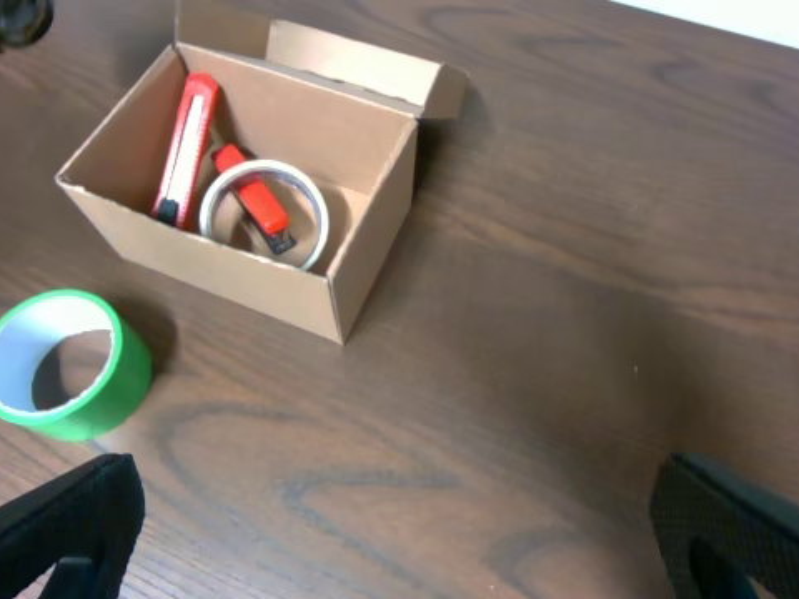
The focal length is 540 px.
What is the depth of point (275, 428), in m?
0.36
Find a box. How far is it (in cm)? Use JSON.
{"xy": [328, 97], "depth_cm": 37.7}
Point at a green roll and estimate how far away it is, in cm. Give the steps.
Location: (67, 313)
Edges: (6, 315), (117, 425)
Size in the image = sqrt((117 - 6)^2 + (425 - 315)^2) = 156 px
Real size ≈ 10.0 cm
Distance from the camera = focal length * real size / size in the image = 540 * 10.0 / 156 = 34.6 cm
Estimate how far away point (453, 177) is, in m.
0.46
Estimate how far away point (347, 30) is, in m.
0.55
